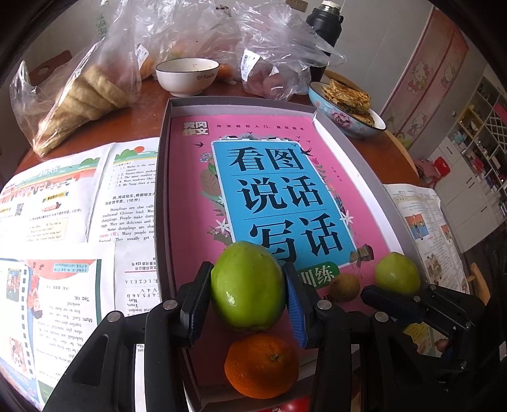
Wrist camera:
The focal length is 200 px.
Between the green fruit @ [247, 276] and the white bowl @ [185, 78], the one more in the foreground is the green fruit.
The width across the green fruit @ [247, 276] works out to 4 cm.
